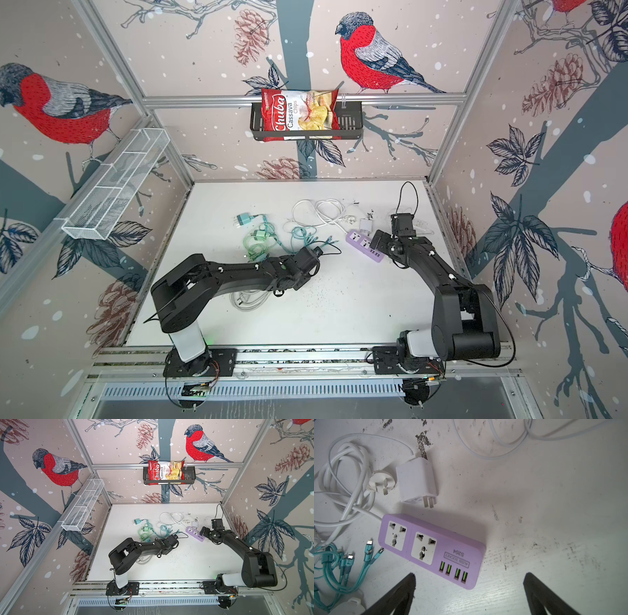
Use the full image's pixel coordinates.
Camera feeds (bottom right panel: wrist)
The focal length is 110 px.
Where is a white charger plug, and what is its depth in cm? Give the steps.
Location: (416, 479)
Endpoints: (399, 487), (434, 480)
Size in pixels = sqrt((434 - 399)**2 + (487 - 480)**2) = 36 px
Actual size ~ 5.2 cm
Depth = focal length * actual size / size in pixels = 110 * 5.2 / 36 = 15.9 cm
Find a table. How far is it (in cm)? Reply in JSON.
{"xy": [552, 495], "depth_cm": 13.6}
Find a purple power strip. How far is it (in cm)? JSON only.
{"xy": [431, 549], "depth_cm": 14.3}
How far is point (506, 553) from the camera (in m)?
0.149
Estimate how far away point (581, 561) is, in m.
0.128
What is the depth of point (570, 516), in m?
0.131
